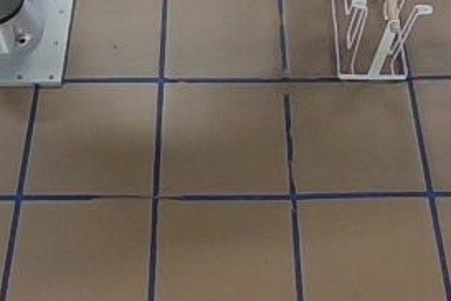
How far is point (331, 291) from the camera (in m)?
0.978
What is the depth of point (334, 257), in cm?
100.7
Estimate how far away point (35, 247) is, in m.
1.023
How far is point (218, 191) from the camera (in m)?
1.065
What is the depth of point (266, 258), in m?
1.008
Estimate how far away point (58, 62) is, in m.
1.188
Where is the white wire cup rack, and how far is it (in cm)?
(370, 28), 122.5 cm
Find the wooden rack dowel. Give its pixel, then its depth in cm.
(394, 27), 102.9 cm
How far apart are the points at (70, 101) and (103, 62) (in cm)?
10.5
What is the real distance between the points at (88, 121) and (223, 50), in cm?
30.0
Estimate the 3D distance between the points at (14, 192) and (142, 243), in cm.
24.9
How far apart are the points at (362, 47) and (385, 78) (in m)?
0.083
